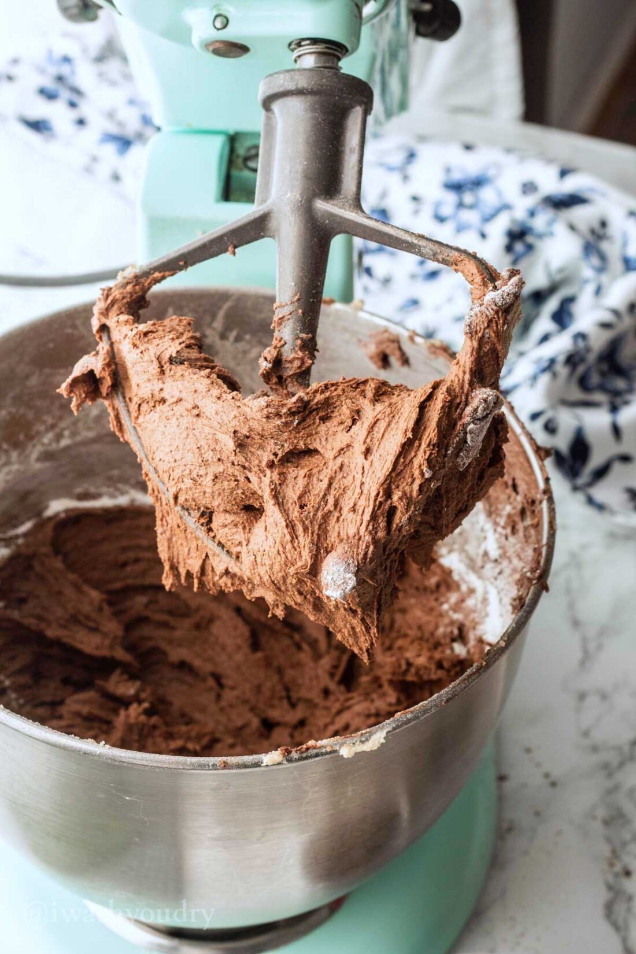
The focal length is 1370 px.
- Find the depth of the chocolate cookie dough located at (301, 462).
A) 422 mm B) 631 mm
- A) 422 mm
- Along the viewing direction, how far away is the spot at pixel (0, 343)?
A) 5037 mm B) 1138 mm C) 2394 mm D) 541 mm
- D) 541 mm
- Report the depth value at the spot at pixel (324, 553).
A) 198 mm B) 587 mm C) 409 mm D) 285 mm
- C) 409 mm
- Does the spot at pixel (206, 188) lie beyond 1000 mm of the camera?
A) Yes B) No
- B) No
